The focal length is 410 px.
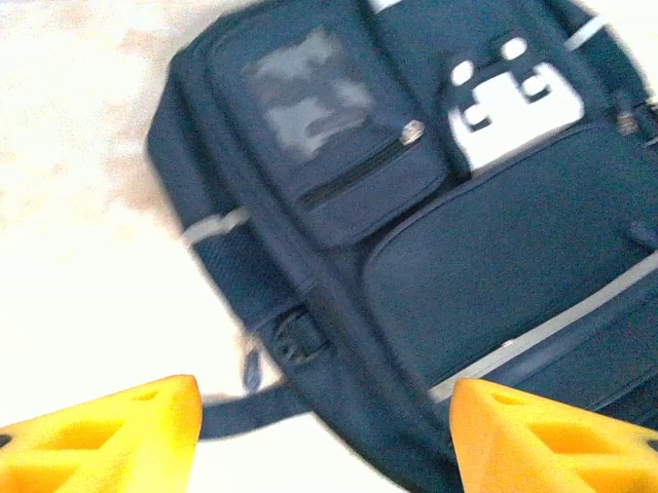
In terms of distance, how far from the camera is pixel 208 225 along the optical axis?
0.863 feet

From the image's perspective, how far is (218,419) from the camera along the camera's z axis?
273 mm

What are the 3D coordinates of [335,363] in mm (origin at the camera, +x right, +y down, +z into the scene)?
(8, 68, 243)

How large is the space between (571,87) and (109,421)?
15.55 inches

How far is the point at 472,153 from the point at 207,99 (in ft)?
0.644

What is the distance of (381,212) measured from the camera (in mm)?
273

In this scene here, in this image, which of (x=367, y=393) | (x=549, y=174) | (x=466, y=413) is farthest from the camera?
(x=549, y=174)

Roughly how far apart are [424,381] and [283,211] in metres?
0.138

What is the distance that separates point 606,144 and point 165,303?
365mm

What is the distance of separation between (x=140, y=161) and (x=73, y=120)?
0.064m

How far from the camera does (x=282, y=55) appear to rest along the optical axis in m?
0.292

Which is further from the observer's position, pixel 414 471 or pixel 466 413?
pixel 414 471

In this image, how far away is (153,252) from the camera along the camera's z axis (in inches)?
11.80

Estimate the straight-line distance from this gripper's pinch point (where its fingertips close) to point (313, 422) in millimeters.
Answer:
209

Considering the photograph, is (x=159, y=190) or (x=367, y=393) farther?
(x=159, y=190)

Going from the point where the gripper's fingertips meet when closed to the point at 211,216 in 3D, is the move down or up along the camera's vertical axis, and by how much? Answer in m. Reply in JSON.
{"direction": "up", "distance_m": 0.056}

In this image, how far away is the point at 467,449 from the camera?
0.084 meters

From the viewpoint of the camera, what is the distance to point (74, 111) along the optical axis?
1.052 feet

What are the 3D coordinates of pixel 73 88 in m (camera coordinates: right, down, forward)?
(-0.203, -0.131, 0.326)

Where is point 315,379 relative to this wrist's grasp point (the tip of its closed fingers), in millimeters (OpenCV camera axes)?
(-5, 43, 147)

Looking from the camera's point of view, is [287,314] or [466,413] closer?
[466,413]

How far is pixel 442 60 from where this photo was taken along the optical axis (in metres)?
0.311

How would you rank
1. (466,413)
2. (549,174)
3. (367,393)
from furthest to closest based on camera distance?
(549,174) → (367,393) → (466,413)

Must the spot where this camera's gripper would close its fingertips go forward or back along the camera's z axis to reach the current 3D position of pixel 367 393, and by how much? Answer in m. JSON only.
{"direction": "forward", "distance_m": 0.142}

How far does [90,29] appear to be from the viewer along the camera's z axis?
0.343 meters

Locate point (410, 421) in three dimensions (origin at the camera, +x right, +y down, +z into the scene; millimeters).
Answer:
(51, 99, 233)

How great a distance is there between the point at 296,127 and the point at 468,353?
18.8 cm
